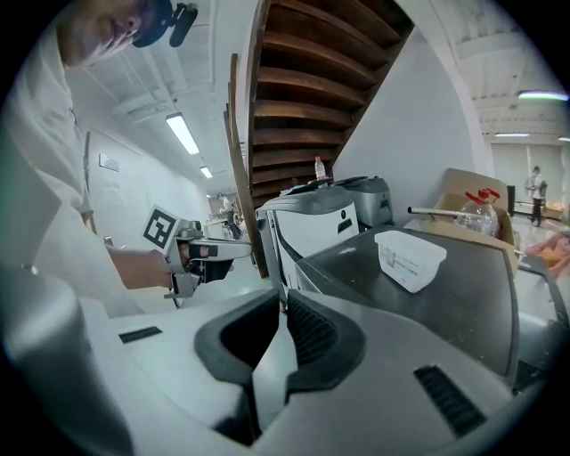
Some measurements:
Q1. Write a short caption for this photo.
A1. A fisheye view from a gripper shows a table, the underside of a staircase and a person in a bright indoor space.

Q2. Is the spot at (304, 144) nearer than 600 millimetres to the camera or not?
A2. No.

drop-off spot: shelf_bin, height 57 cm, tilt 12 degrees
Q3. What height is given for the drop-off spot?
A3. 57 cm

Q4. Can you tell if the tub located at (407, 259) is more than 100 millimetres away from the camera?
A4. Yes.

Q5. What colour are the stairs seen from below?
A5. Brown

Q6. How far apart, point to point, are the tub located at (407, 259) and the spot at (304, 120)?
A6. 1419 millimetres.

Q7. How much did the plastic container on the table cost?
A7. Can't tell from the photo

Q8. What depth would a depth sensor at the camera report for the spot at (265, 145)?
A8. 1242 millimetres.

